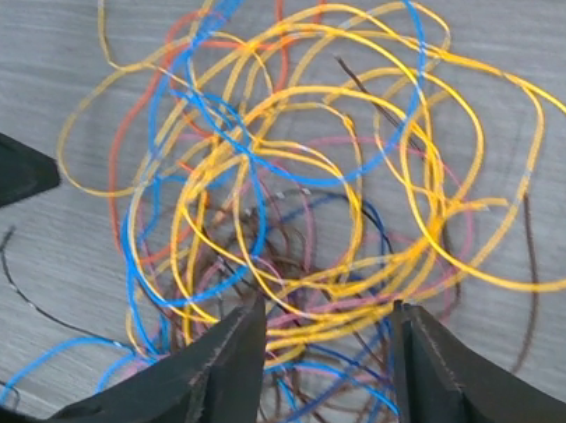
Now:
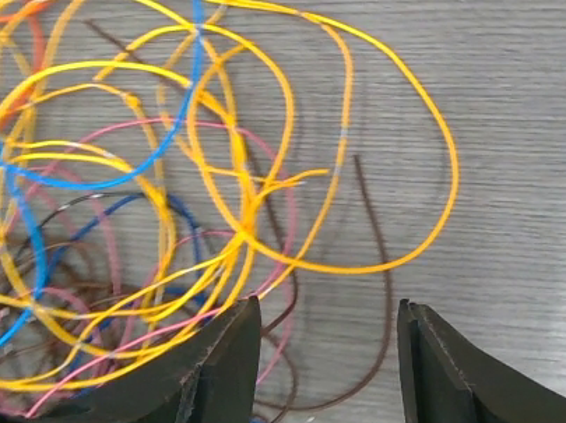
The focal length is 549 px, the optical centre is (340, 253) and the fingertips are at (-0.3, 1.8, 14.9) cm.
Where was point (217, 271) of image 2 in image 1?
[399, 267]
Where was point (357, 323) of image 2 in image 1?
[501, 334]
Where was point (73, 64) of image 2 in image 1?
[310, 87]
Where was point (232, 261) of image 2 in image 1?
[414, 261]
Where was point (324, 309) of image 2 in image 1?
[475, 317]
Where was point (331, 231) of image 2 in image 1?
[493, 254]
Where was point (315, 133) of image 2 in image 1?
[494, 171]
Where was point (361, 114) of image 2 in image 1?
[537, 161]
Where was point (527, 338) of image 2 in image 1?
out of view
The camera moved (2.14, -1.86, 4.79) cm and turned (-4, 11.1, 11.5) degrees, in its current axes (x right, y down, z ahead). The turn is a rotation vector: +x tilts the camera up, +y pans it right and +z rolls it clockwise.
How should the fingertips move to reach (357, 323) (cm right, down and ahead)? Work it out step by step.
Match in image 1: (501, 334)
Lens distortion: small
Corrected for the turn = (501, 334) rotated by (4, -11.1, -11.5) degrees = (399, 271)
Shift in y = 271 - 323 = -52 px
Pixels from centre = 271 - 253 = 18 px
Depth = (focal length × move down - pixels from centre × move ahead) / shift = (549 × (-1.86) - 18 × 4.79) / (-52) = (-1021.14 - 86.22) / (-52) = -1107.36 / (-52) = 21.3 cm
Right of the camera = (x - centre x) × depth / focal length = (357 - 340) × 21.3 / 549 = 0.7 cm
Down from the camera = (y - centre y) × depth / focal length = (323 - 253) × 21.3 / 549 = 2.7 cm
From the fingertips = (right, down, depth) - fingertips = (0.7, 2.7, 21.3) - (-0.3, 1.8, 14.9) = (1.0, 0.9, 6.4) cm
Is that point where the fingertips would close? no
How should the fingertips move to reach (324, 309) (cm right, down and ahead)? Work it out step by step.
Match in image 1: (475, 317)
Lens distortion: small
Corrected for the turn = (475, 317) rotated by (4, -11.1, -11.5) degrees = (372, 260)
Shift in y = 260 - 309 = -49 px
Pixels from centre = 260 - 253 = 7 px
Depth = (focal length × move down - pixels from centre × move ahead) / shift = (549 × (-1.86) - 7 × 4.79) / (-49) = (-1021.14 - 33.53) / (-49) = -1054.67 / (-49) = 21.5 cm
Right of the camera = (x - centre x) × depth / focal length = (324 - 340) × 21.5 / 549 = -0.6 cm
Down from the camera = (y - centre y) × depth / focal length = (309 - 253) × 21.5 / 549 = 2.2 cm
From the fingertips = (right, down, depth) - fingertips = (-0.6, 2.2, 21.5) - (-0.3, 1.8, 14.9) = (-0.3, 0.4, 6.6) cm
Is that point where the fingertips would close? no
